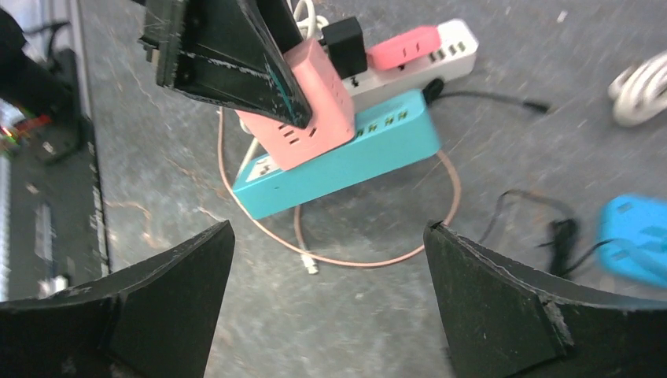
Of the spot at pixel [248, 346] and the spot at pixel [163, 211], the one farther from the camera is the spot at pixel [163, 211].
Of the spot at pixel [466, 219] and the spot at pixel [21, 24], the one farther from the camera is the spot at pixel [21, 24].
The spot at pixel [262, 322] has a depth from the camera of 302mm.
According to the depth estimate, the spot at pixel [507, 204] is 301mm from the camera.
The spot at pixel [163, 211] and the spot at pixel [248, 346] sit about 175mm from each other.
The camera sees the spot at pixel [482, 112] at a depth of 341mm.
